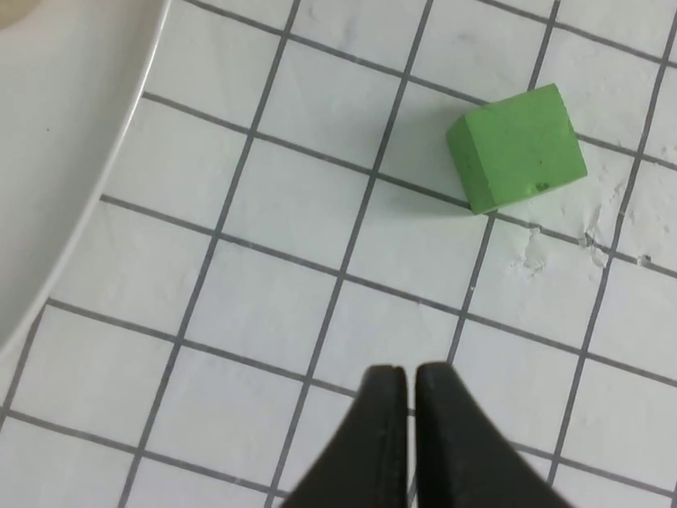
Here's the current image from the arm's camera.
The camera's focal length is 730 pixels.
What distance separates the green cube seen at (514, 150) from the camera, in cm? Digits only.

25.1

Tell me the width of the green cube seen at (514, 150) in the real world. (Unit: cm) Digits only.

4.4

